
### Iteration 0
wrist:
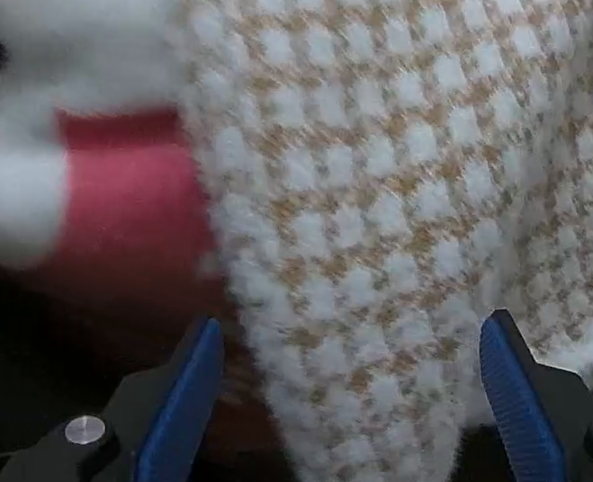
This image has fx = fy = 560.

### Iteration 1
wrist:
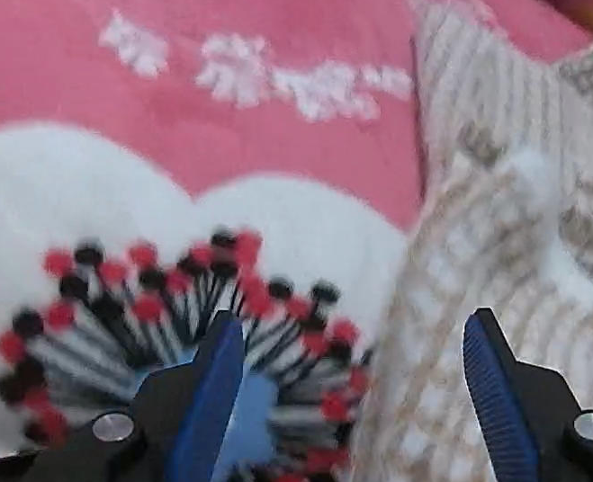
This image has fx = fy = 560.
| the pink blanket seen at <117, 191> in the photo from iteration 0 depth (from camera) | 138 millimeters |
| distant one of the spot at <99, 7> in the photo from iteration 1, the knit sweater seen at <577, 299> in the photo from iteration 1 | The spot at <99, 7> in the photo from iteration 1 |
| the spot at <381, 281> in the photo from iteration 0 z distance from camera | 127 millimeters |
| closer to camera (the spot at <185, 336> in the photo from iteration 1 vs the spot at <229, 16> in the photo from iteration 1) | The spot at <185, 336> in the photo from iteration 1 |
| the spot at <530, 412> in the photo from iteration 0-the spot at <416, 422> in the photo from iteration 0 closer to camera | The spot at <530, 412> in the photo from iteration 0 |
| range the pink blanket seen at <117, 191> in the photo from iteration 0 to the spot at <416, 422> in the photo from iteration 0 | 96 millimeters |
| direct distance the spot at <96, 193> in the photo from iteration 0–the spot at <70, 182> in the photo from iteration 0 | 8 millimeters |
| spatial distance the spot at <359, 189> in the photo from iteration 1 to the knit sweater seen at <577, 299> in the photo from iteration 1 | 110 millimeters |
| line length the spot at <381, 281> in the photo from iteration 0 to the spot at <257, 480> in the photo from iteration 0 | 465 millimeters |
